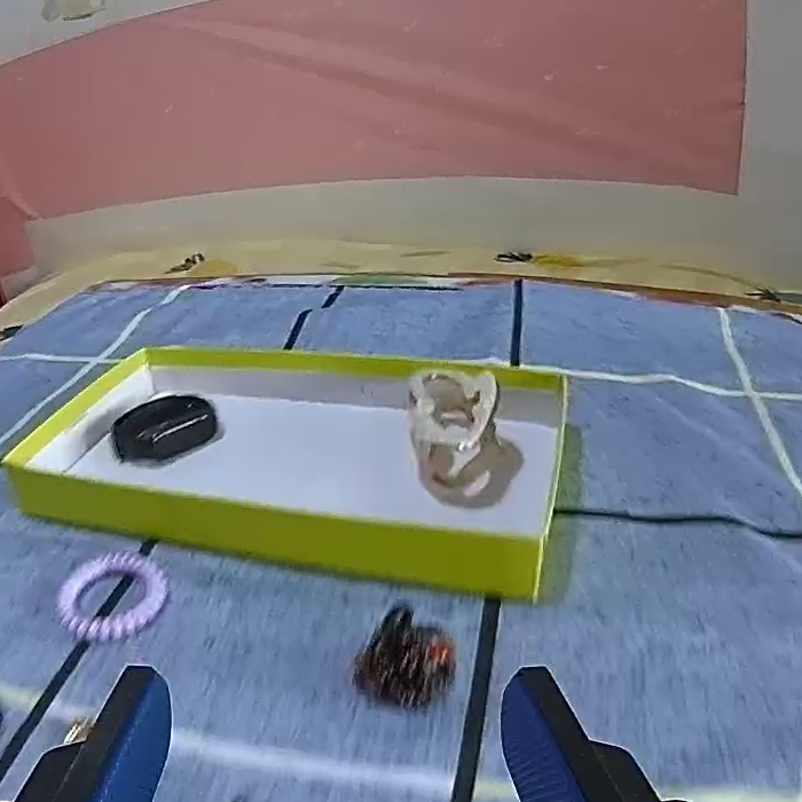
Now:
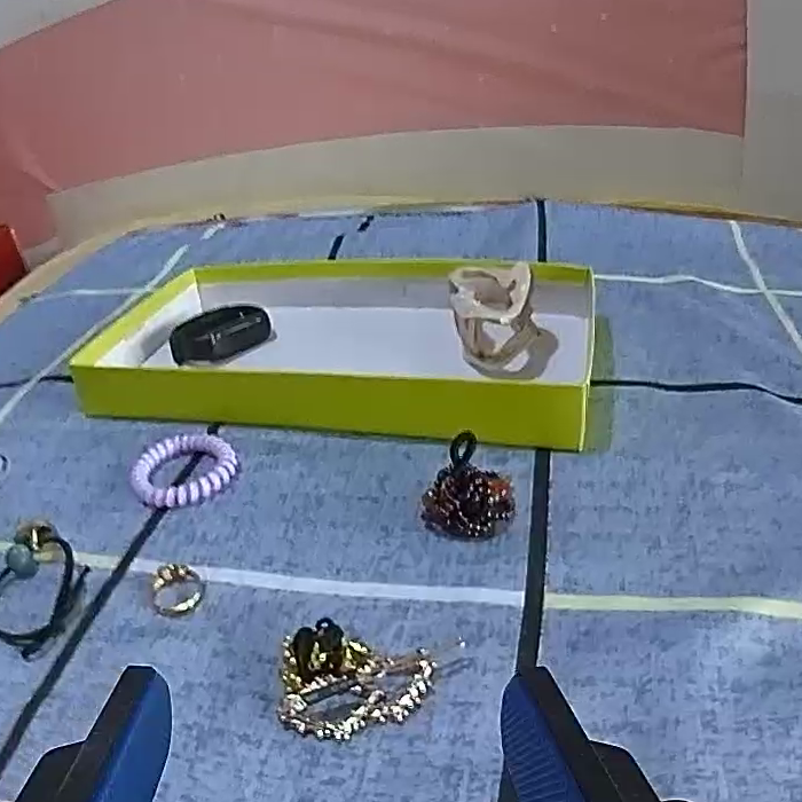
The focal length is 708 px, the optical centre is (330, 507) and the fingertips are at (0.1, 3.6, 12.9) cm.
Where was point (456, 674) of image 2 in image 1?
out of view
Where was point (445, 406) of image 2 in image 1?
[388, 545]
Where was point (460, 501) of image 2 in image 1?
[395, 667]
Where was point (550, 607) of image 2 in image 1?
[480, 798]
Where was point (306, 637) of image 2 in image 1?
out of view
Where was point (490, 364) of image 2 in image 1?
[446, 489]
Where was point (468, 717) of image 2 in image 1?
out of view
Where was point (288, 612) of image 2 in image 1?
[203, 783]
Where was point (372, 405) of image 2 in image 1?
[311, 537]
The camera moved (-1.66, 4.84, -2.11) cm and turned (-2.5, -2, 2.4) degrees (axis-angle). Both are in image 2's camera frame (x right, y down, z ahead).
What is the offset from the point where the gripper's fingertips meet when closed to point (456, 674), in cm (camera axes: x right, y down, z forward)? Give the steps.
Match in image 1: out of view, so can't triangulate
Depth by eye ≈ 21.9 cm
Right of the camera ≈ 4.0 cm
Down from the camera ≈ 5.3 cm
Offset = (right, down, depth) - fingertips = (4.0, 5.3, 21.9) - (0.1, 3.6, 12.9) = (3.9, 1.7, 9.0) cm
If I closed now, would that point be between the fingertips? no
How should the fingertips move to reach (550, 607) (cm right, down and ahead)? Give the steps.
Match in image 1: (480, 798)
Lens distortion: too large to triangulate
Depth by eye ≈ 23.5 cm
Right of the camera ≈ 7.6 cm
Down from the camera ≈ 3.5 cm
Offset = (right, down, depth) - fingertips = (7.6, 3.5, 23.5) - (0.1, 3.6, 12.9) = (7.5, -0.1, 10.6) cm
If I closed now, would that point be between the fingertips? no
